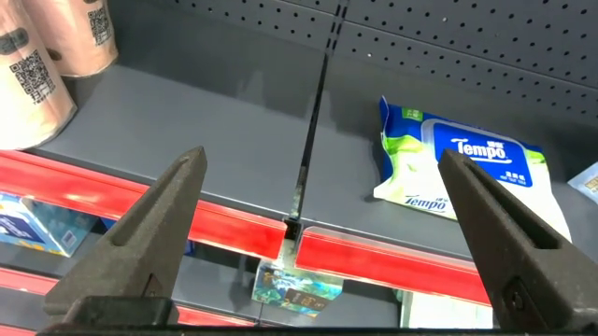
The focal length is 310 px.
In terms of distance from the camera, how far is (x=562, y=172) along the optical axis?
0.390m

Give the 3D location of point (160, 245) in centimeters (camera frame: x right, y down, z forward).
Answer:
(-3.6, 2.1, 8.1)

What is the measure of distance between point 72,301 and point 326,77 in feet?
1.299

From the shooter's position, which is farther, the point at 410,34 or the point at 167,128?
the point at 410,34

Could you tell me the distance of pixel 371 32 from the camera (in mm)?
429

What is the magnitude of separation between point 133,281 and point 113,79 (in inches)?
13.11

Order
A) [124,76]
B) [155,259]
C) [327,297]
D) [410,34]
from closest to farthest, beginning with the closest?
[155,259] → [124,76] → [410,34] → [327,297]

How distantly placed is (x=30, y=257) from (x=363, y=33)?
2.349 feet

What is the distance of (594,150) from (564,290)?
0.529 meters

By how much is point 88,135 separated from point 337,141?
250 mm

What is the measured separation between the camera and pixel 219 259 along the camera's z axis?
2.119ft

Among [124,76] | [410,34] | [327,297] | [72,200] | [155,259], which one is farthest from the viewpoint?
[327,297]

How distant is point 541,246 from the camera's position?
76 mm

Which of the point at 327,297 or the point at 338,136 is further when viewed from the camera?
the point at 327,297

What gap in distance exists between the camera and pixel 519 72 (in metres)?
0.433

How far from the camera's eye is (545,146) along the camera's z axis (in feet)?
1.370

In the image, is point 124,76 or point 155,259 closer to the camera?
point 155,259

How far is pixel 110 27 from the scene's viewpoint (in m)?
0.322

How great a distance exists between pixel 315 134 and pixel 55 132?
249 millimetres

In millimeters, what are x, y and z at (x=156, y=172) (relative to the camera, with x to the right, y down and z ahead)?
(-127, 5, 277)

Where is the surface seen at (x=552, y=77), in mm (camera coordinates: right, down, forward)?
(366, -129, 431)

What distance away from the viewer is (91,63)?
316mm

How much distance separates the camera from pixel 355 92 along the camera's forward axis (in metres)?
0.407
